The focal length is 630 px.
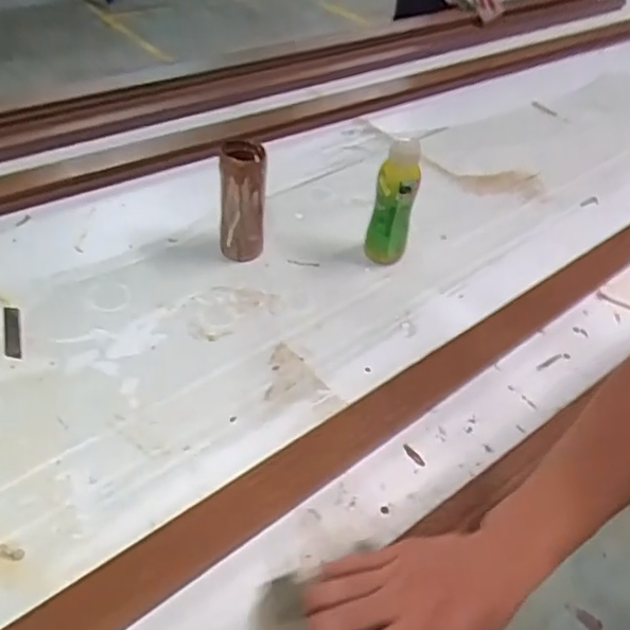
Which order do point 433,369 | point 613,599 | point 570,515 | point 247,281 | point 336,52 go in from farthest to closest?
point 336,52, point 247,281, point 433,369, point 613,599, point 570,515

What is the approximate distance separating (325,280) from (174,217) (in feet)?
0.987

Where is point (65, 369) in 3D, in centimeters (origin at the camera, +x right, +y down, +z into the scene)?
(-28.0, 6.1, 70.4)

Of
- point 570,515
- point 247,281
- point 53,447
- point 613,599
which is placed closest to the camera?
point 570,515

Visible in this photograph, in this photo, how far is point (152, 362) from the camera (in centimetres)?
73.2

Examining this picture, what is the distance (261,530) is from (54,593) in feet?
0.597

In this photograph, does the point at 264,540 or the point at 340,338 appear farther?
the point at 340,338

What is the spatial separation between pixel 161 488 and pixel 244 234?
14.46 inches

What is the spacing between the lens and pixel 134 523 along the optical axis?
1.907 feet

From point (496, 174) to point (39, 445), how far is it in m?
0.929

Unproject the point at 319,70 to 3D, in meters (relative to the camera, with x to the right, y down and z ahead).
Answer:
(0.011, -0.571, 1.466)

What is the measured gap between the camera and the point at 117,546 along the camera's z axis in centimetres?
56.4

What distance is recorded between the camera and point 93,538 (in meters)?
0.567

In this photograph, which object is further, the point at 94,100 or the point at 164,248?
the point at 94,100

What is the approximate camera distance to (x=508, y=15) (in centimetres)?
193.7

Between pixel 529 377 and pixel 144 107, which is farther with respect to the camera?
pixel 144 107

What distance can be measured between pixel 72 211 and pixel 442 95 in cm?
90.1

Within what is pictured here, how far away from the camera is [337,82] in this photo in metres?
1.446

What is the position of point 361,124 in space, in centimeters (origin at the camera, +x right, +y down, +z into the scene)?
(9.4, -38.7, 127.7)

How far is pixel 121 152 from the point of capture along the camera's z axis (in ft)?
3.430

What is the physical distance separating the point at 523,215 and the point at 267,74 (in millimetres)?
636

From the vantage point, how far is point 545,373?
78.7cm

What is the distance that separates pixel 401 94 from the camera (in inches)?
54.82
